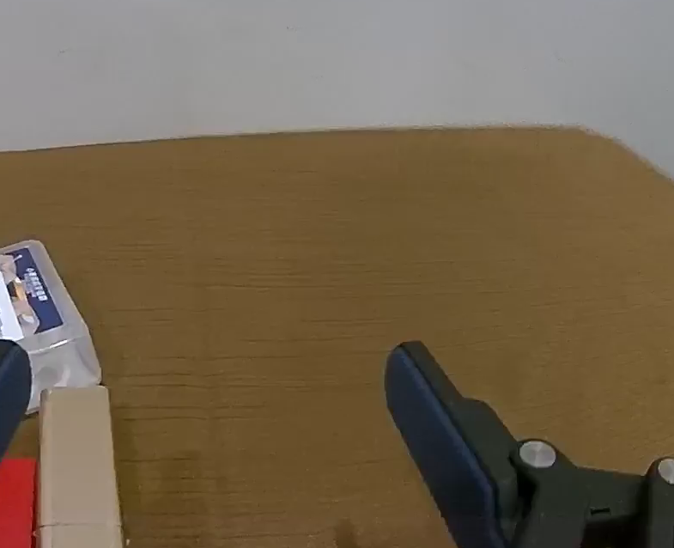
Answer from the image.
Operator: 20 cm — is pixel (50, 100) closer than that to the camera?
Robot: no
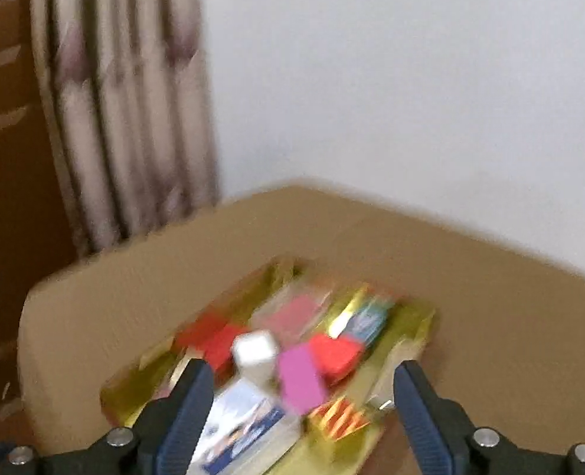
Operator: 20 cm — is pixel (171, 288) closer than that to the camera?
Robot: no
